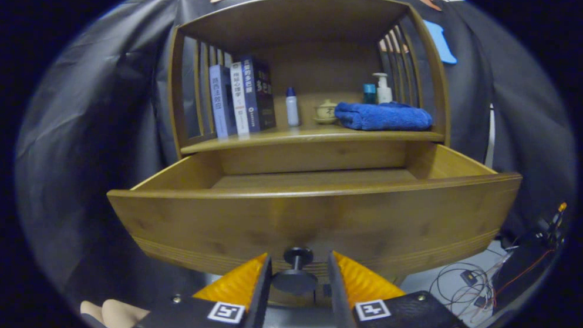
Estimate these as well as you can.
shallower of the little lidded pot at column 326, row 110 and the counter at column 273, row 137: counter
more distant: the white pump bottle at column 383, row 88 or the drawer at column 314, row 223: white pump bottle
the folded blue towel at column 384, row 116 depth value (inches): 12.3
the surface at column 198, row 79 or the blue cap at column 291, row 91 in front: surface at column 198, row 79
